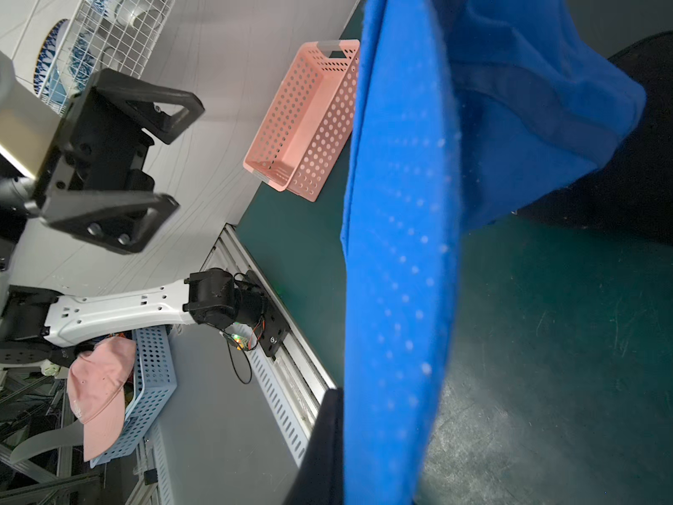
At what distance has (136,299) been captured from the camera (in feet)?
1.515

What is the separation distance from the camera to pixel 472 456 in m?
0.310

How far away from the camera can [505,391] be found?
1.009 ft

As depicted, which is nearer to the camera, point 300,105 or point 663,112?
point 663,112

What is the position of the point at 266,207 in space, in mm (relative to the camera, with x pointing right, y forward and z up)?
(-170, 708, 105)

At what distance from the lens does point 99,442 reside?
674 millimetres

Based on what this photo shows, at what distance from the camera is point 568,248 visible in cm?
30.6

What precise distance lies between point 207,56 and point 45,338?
1.826ft

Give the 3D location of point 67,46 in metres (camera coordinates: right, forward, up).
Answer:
(-0.443, 0.473, 0.316)

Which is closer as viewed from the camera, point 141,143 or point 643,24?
point 141,143

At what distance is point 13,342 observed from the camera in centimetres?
40.7

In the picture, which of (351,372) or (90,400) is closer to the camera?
(351,372)

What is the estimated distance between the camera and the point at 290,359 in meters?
0.520

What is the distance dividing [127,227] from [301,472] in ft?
0.790

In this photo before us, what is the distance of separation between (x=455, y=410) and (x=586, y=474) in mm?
117

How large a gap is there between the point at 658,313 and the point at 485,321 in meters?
0.147

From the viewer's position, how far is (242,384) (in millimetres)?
581
